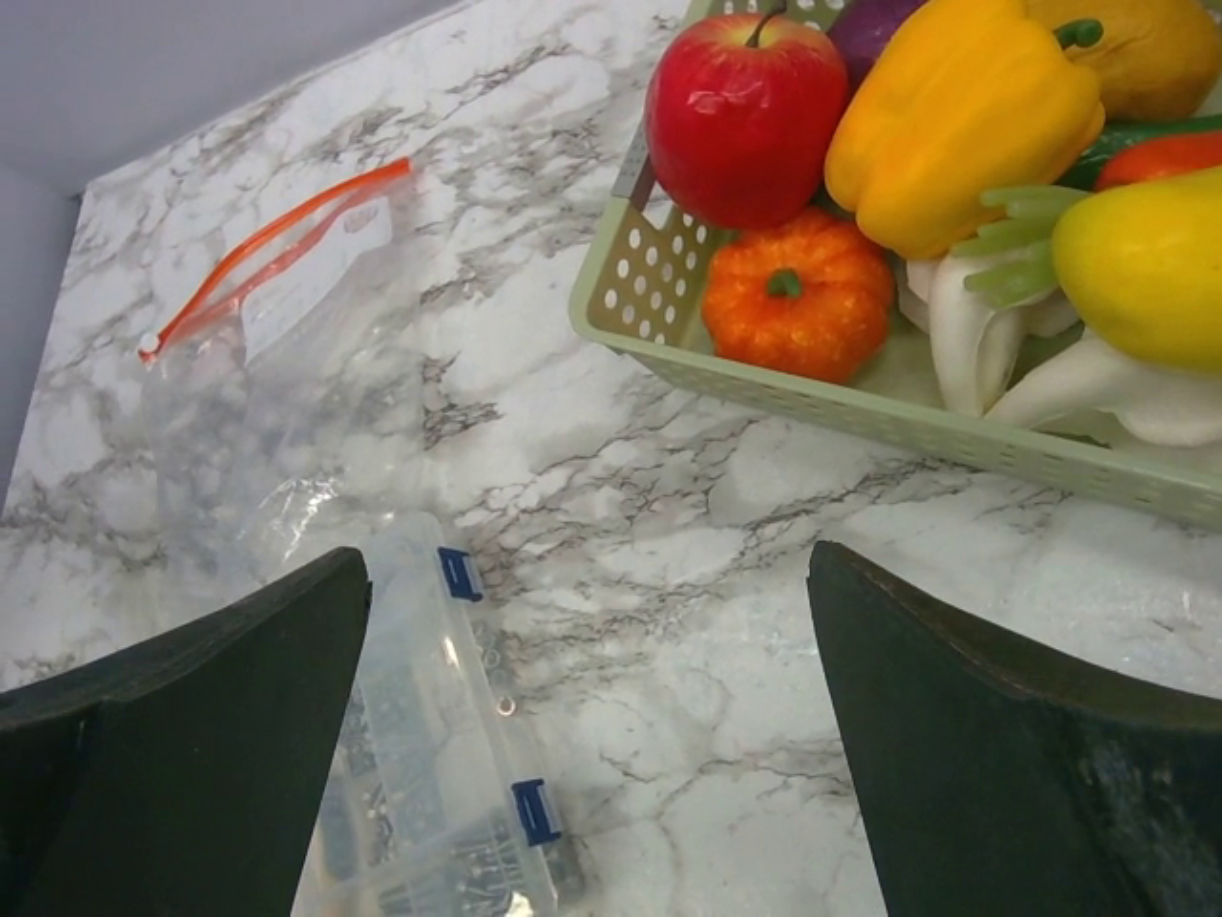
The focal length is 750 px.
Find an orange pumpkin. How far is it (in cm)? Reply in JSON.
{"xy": [799, 295], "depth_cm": 30.2}
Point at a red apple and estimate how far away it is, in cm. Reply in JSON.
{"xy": [745, 106], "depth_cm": 26.6}
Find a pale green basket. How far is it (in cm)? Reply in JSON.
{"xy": [634, 304], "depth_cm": 34.4}
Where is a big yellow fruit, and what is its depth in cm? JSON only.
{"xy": [1156, 62], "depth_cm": 26.5}
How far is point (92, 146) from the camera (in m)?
0.734
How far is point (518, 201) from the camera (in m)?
0.471
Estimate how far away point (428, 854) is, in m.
0.370
